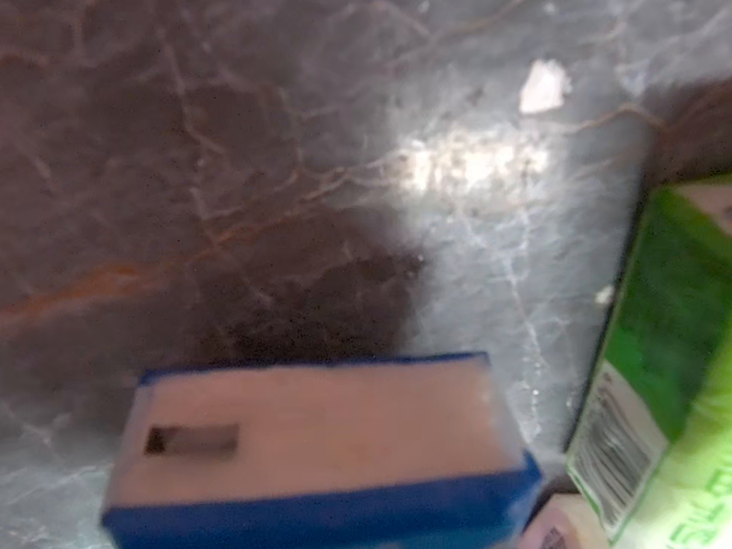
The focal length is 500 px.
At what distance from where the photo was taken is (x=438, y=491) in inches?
2.48

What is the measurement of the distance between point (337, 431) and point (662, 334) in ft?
0.18

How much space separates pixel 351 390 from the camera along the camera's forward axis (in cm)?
7.2

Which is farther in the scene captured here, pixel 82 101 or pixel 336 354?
pixel 336 354

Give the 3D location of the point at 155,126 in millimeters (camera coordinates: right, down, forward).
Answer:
(-27, -18, 62)

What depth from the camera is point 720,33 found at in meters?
0.07

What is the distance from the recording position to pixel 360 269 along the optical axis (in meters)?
0.08

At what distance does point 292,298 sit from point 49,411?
0.160 feet

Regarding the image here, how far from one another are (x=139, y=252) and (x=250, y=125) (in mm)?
25

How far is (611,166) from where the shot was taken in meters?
0.08

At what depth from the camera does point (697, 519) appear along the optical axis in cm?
9.5

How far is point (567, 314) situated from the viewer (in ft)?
0.33

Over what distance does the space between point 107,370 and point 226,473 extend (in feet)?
0.12

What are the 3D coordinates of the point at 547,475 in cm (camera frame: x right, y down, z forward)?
(4.4, 4.6, 13.4)

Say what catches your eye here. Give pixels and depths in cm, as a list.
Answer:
- pale blue pocket tissue pack (309, 496): 6.0 cm

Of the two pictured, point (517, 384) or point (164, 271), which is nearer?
point (164, 271)

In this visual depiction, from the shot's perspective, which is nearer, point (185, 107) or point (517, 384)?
point (185, 107)

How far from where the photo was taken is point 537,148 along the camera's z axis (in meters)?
0.08
